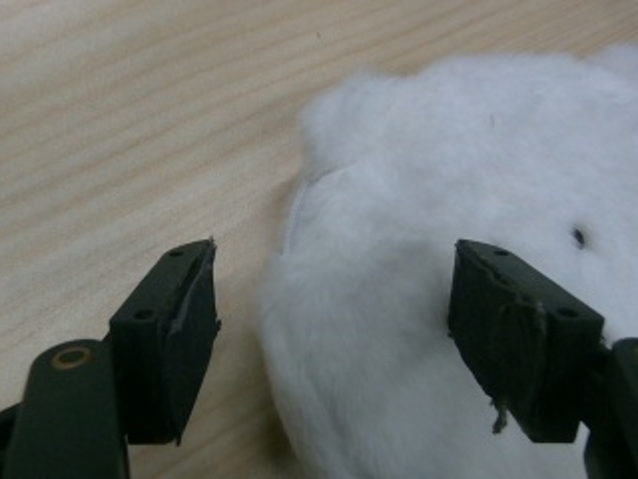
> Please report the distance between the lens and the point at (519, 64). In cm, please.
14.7 cm
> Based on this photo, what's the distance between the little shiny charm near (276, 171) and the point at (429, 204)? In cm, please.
not visible
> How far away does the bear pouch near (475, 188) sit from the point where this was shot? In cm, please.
11.4 cm
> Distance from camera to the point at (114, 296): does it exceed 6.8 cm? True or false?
true
